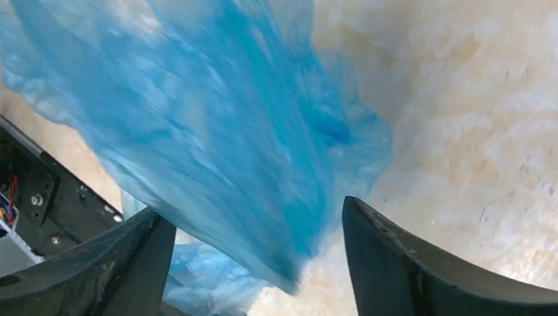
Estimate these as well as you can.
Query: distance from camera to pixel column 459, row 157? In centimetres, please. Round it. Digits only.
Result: 28
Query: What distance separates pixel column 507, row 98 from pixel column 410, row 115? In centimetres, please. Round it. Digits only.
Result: 6
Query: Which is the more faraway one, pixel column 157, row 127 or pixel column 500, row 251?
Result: pixel column 500, row 251
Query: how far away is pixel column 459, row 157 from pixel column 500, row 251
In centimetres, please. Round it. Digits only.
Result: 7
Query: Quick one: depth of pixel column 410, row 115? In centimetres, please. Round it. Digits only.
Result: 29
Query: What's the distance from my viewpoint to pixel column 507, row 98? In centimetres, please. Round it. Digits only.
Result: 26
